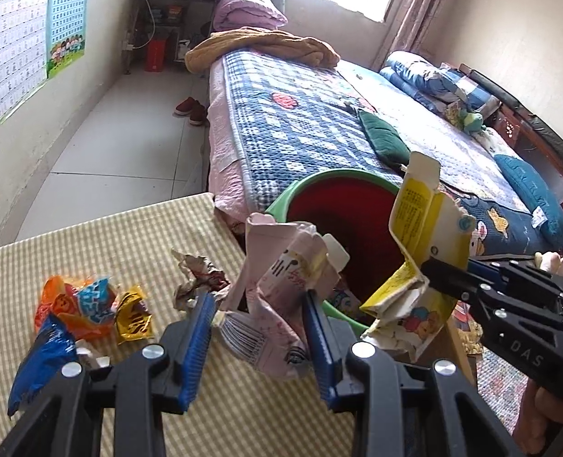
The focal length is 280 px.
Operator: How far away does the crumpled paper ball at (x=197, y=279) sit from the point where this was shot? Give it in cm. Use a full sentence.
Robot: Relative to the camera, the crumpled paper ball at (x=197, y=279) sits at a depth of 30.6 centimetres.
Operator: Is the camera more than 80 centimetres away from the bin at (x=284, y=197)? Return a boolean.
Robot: false
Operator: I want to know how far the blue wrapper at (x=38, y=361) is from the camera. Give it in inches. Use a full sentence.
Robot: Measured from the camera, the blue wrapper at (x=38, y=361) is 6.3 inches away.
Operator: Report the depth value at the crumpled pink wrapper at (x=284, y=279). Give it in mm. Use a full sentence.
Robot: The estimated depth of the crumpled pink wrapper at (x=284, y=279) from the camera is 108 millimetres.
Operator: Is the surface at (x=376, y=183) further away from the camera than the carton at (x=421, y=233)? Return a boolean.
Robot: true
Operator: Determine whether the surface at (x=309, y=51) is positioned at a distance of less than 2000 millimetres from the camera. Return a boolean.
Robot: true
